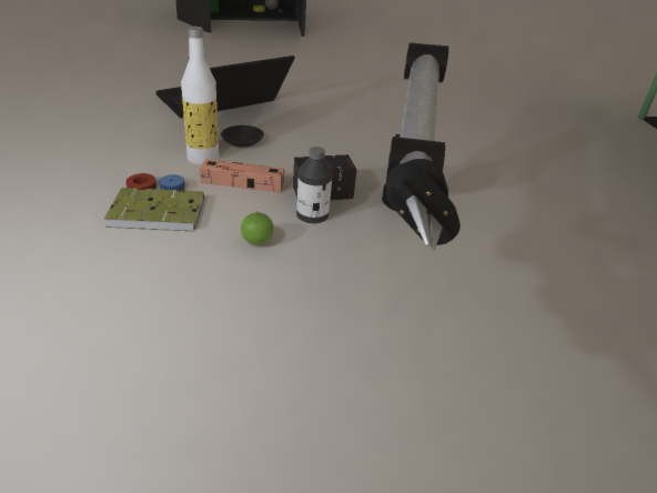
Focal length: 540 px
* **the bottle near 199,103 camera distance (m):** 1.1
* **point 169,185 camera distance (m):** 1.1
* **the box near 242,175 camera distance (m):** 1.1
* **point 305,121 camera distance (m):** 1.5
* **point 223,91 camera distance (m):** 1.4
